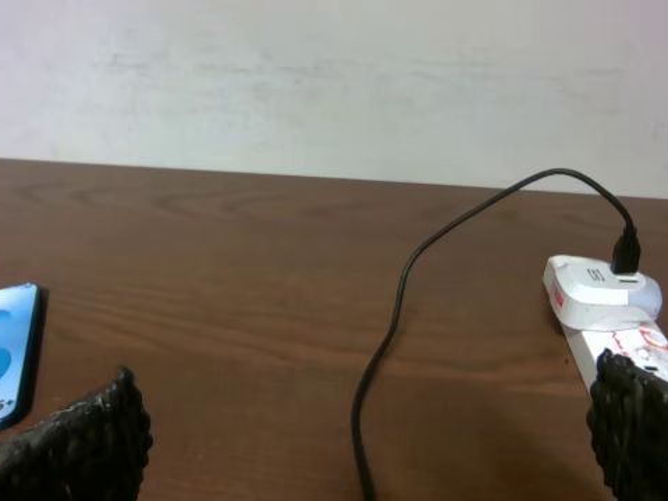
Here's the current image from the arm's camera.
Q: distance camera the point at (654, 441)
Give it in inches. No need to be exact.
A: roughly 3 in
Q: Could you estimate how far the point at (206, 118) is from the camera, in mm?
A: roughly 616 mm
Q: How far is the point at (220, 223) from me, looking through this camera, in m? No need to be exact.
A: roughly 0.52 m
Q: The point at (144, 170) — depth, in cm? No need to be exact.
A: roughly 66 cm
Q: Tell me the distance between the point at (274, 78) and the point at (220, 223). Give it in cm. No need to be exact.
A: roughly 20 cm
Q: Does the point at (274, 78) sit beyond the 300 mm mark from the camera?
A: yes
